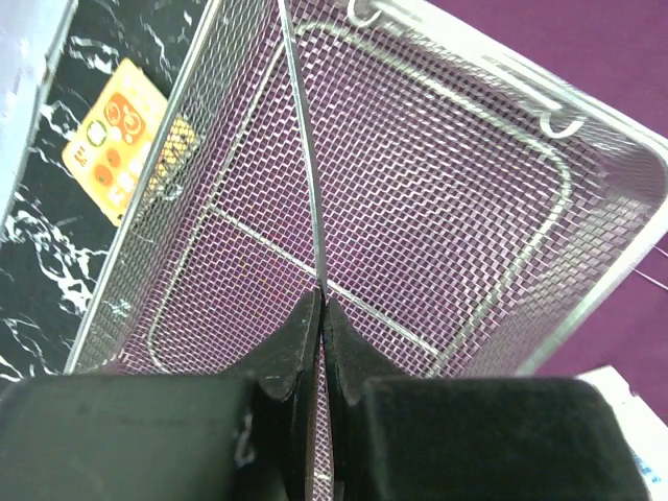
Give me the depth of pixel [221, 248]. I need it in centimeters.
~32.1cm
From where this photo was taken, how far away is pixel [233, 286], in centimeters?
~32.6cm
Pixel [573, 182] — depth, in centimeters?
~24.7cm
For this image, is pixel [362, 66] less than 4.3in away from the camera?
no
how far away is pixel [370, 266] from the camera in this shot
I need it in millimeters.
~293mm
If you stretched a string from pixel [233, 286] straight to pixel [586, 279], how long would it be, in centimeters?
~23.9cm
